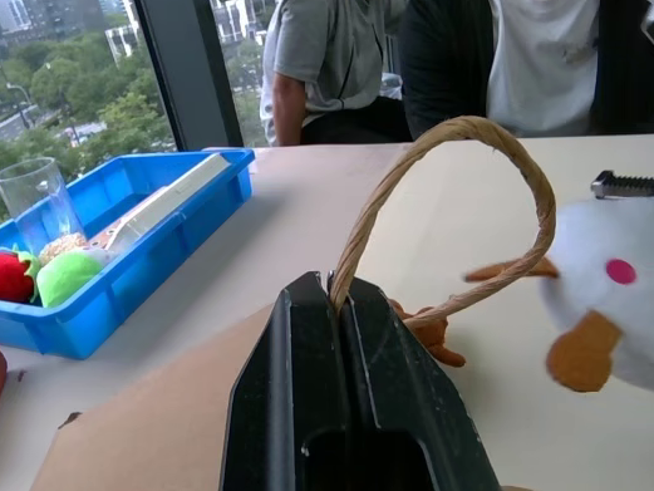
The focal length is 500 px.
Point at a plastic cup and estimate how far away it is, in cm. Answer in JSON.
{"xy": [32, 187], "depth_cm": 48.4}
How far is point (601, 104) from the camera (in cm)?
84.1
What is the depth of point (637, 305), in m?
0.171
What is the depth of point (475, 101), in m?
0.884
